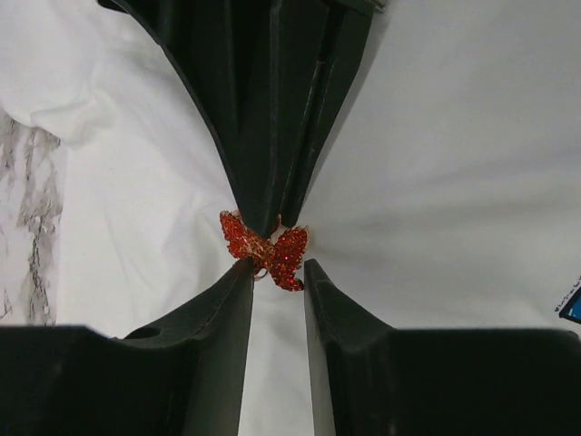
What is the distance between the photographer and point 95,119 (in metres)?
0.23

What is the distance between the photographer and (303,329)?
7.63 inches

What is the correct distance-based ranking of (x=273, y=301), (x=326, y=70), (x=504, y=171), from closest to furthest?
1. (x=326, y=70)
2. (x=504, y=171)
3. (x=273, y=301)

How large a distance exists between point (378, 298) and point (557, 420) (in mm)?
155

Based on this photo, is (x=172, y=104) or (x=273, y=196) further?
(x=172, y=104)

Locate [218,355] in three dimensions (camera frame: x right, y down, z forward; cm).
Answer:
(-1.7, 3.0, 8.1)

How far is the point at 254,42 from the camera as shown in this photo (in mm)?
111

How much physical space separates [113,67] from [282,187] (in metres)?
0.17

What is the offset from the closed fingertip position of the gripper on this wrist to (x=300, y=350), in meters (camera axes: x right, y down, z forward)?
(0.010, 0.052, 0.048)

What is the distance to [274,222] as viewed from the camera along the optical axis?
0.13 metres

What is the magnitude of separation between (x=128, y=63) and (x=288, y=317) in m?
0.18

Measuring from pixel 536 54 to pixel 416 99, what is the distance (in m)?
0.05

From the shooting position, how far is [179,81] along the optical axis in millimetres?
208

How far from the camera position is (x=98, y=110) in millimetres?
227

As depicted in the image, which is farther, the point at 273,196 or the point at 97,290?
the point at 97,290

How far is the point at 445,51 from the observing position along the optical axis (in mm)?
158

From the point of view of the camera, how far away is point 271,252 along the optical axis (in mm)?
143

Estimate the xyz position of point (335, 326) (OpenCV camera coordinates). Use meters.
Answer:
(0.009, 0.023, 0.079)

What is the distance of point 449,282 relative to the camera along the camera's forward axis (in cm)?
17.1

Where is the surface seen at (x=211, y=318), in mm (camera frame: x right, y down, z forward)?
(-20, 23, 85)

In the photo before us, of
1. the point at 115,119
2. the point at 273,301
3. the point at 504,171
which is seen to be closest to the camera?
the point at 504,171

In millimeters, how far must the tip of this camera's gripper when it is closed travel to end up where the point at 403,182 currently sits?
73

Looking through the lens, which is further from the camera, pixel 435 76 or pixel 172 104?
pixel 172 104

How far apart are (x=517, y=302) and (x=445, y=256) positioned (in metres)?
0.04

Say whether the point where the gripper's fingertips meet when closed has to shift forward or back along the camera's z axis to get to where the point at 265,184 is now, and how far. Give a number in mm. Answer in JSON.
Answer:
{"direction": "back", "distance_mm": 28}

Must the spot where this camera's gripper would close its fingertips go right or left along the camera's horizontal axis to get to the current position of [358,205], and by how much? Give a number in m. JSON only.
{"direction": "right", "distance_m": 0.038}

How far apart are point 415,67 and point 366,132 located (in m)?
0.04
